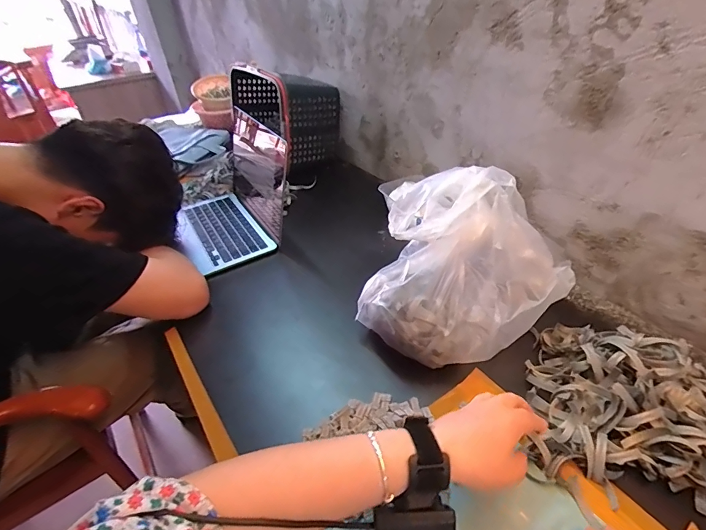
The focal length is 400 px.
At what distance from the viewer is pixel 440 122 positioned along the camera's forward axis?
0.790 m

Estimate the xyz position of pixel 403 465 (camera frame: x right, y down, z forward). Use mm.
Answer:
(42, 164, 326)

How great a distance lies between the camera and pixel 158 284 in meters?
0.603

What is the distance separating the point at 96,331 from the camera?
0.833 metres

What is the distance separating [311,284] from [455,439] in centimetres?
44.9

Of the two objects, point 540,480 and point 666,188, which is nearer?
point 540,480

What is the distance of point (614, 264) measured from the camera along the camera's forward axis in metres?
0.590

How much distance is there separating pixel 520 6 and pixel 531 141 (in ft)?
0.623

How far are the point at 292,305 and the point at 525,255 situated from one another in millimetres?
375

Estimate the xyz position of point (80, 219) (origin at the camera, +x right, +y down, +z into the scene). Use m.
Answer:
(-0.439, -0.073, 0.665)

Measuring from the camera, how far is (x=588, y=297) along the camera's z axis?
628mm

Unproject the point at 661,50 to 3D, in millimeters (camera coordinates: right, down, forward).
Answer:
(356, -246, 446)

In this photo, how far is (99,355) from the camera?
793 mm

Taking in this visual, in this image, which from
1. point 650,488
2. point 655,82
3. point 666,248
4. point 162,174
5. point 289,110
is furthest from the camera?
point 289,110

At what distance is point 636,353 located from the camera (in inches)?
17.51

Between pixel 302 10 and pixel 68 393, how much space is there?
42.96 inches

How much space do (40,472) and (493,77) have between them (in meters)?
1.040

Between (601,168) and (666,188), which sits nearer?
(666,188)

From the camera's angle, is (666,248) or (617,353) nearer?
(617,353)

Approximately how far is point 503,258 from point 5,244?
64.5 centimetres

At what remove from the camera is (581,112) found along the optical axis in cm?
54.6

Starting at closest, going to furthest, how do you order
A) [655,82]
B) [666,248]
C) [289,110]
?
[655,82], [666,248], [289,110]

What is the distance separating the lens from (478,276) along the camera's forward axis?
0.559 meters
